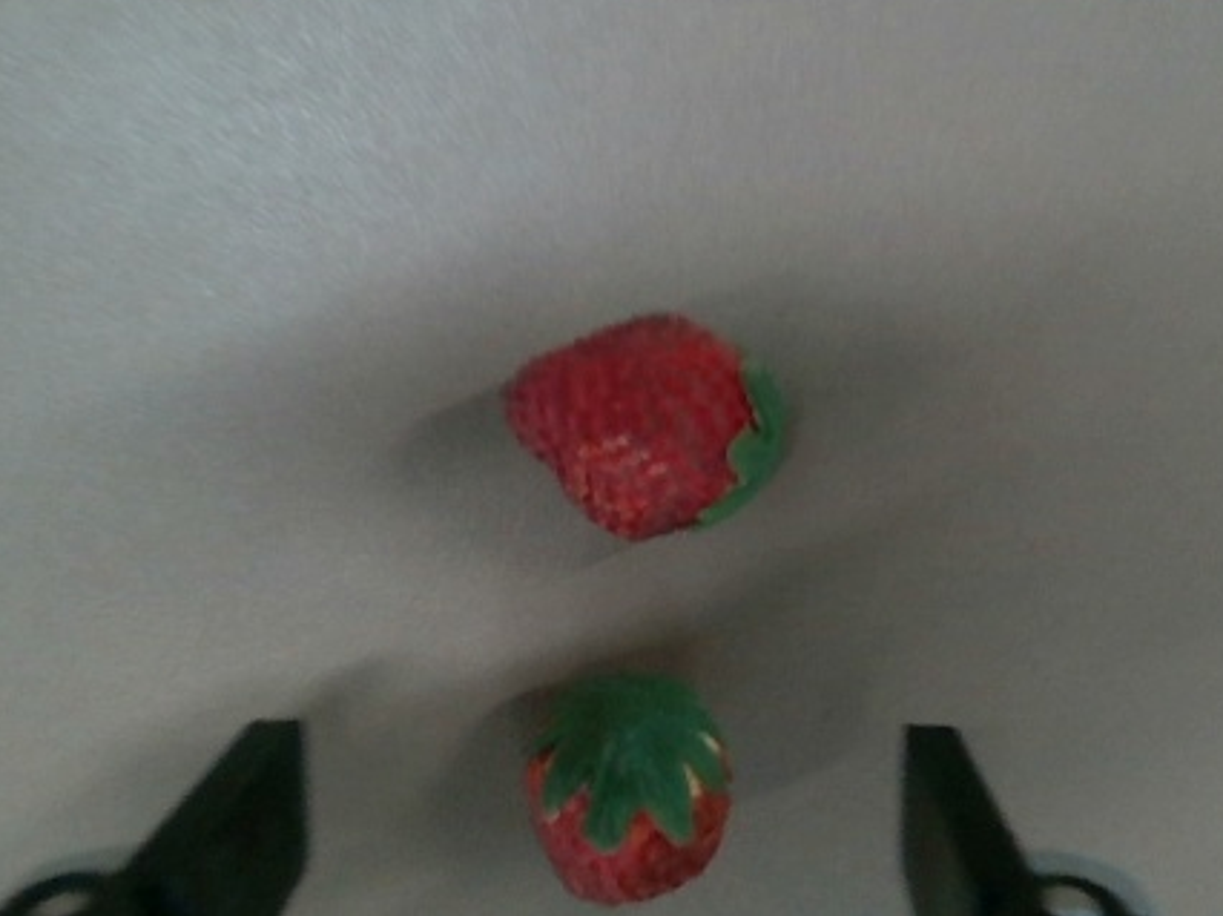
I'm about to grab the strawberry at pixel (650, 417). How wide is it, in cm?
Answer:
about 3.2 cm
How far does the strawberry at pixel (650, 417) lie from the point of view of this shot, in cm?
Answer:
about 15.0 cm
